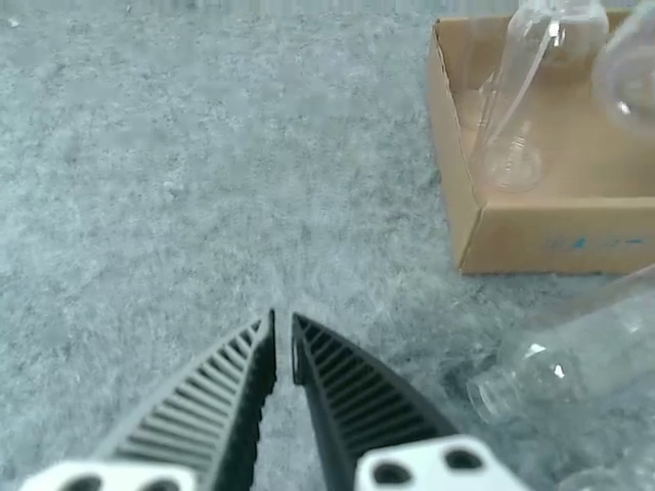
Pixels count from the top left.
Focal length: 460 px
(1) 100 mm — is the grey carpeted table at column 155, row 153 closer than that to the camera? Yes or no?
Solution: no
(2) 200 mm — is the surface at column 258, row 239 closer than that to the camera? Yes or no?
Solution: no
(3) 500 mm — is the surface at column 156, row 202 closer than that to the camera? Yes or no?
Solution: yes
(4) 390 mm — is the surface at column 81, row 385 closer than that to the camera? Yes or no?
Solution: yes
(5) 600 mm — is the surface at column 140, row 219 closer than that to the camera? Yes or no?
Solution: yes
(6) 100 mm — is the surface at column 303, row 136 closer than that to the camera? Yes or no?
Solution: no
